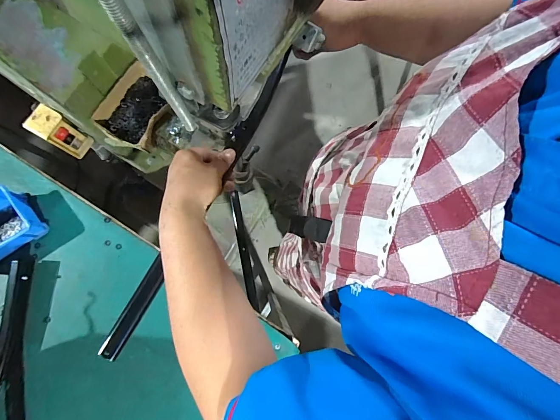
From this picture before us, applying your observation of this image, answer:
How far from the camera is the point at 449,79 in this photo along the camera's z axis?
0.225m

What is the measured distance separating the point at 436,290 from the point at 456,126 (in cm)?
10.3

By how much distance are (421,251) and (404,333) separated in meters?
0.051

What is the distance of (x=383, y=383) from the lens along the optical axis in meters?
0.194

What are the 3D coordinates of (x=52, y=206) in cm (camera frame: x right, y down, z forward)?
(-42.3, -0.6, 57.9)

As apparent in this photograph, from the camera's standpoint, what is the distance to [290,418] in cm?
20.0

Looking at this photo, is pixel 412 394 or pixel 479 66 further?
pixel 479 66

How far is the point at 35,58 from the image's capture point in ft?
1.283

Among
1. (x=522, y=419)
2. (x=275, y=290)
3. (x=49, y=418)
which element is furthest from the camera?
(x=275, y=290)

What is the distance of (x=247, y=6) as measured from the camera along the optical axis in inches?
5.90

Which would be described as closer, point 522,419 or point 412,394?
point 522,419

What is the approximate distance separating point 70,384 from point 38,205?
321 millimetres

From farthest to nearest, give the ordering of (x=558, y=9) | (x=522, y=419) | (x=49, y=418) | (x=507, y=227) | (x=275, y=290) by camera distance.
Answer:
(x=275, y=290), (x=49, y=418), (x=558, y=9), (x=507, y=227), (x=522, y=419)

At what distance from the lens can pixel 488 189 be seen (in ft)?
0.554

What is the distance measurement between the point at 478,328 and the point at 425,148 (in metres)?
0.119

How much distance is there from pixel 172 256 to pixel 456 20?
0.426 m

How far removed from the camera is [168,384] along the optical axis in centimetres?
55.2

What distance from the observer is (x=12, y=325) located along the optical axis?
56.7cm

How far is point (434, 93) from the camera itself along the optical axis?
232mm

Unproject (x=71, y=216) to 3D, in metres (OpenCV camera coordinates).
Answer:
(-0.389, 0.012, 0.580)

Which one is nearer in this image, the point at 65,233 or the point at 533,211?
the point at 533,211

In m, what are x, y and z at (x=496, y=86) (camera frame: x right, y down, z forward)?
(0.124, -0.070, 0.177)

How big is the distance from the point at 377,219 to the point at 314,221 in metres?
0.183
